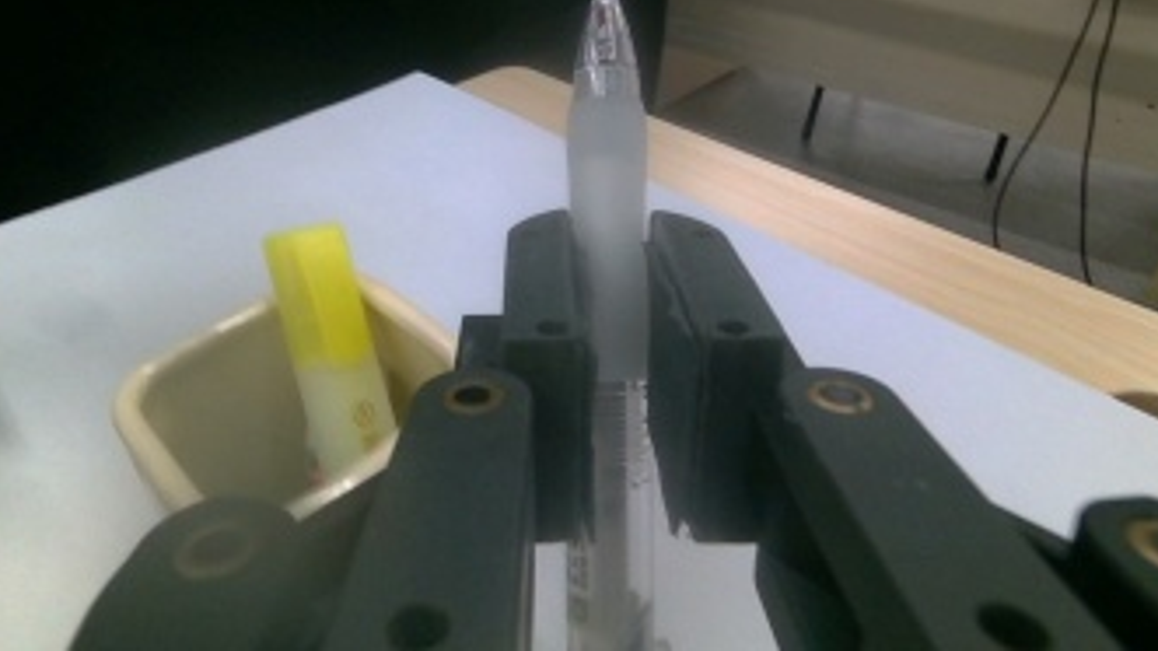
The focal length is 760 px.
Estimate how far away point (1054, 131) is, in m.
1.29
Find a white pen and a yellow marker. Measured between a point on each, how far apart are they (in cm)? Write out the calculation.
White pen: pixel (610, 572), depth ≈ 8.4 cm
Yellow marker: pixel (309, 257), depth ≈ 21.7 cm
Offset across the image ≈ 7.9 cm
Depth offset = 21.7 - 8.4 = 13.3 cm
Distance = √(offset across the image² + depth offset²) = √(7.9² + 13.3²) = 15.5 cm
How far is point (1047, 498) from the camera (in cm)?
27.6
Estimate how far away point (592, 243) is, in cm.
9.1
